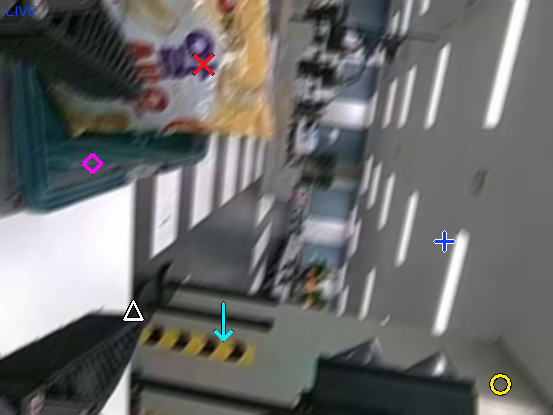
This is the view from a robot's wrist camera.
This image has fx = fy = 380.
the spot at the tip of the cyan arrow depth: 2.49 metres
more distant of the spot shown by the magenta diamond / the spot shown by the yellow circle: The spot shown by the yellow circle
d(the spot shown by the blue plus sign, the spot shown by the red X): 4.77 metres
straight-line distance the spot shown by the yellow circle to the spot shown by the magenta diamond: 2.93 metres
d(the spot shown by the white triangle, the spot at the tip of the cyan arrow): 0.61 metres
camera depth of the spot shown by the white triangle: 2.40 metres
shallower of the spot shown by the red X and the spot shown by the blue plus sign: The spot shown by the red X
